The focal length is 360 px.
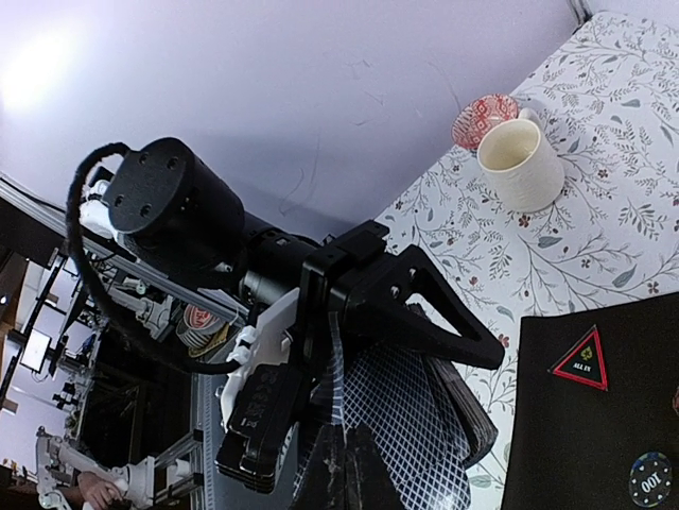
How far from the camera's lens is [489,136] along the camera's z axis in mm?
433

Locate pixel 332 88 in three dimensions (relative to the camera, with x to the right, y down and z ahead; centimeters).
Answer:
(-1.6, -27.9, 57.5)

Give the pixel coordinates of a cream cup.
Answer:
[520, 165]

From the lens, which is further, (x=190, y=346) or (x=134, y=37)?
(x=190, y=346)

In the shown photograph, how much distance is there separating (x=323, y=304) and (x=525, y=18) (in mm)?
695

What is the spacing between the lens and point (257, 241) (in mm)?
215

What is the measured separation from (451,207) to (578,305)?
0.862 feet

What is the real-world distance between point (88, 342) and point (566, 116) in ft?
14.165

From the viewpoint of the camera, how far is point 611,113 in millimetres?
388

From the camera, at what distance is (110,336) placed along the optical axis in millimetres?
3300

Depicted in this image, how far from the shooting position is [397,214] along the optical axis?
24.91 inches

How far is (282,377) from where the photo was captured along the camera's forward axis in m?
0.143

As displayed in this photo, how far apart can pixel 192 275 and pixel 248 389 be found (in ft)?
0.288

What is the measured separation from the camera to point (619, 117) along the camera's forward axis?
1.234 ft

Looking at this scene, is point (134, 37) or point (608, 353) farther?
point (134, 37)

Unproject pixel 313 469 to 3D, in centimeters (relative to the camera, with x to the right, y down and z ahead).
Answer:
(-0.6, 4.7, 6.9)

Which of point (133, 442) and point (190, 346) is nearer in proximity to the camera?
point (190, 346)

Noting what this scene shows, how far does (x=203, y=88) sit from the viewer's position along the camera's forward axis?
0.530 m

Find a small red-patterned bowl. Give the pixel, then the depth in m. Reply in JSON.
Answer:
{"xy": [483, 119], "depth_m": 0.537}
